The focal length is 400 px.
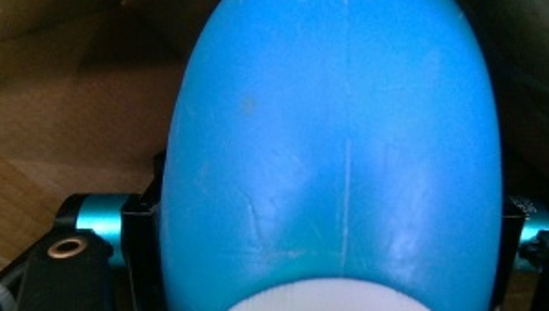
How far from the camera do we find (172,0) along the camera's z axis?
0.20 meters

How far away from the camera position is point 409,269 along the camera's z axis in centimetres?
6.1

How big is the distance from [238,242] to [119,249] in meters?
0.03

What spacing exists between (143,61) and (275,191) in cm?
13.5

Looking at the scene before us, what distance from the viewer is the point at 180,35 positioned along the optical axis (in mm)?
205

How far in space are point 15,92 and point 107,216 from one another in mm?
56

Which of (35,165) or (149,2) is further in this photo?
(149,2)

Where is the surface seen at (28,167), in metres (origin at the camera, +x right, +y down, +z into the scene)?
(-0.059, 0.003, 0.093)

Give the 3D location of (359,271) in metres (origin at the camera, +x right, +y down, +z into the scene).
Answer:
(0.013, 0.018, 0.061)

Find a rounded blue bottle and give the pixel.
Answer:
(339, 145)

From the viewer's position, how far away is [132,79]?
0.16 meters

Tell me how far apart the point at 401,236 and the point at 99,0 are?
0.16 m

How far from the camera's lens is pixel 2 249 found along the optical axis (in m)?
0.07

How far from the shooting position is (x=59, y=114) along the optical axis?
11.4 cm

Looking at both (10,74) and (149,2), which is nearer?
(10,74)

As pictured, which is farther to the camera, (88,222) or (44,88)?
(44,88)

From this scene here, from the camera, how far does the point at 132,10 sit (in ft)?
0.66

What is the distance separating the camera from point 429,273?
0.204 ft
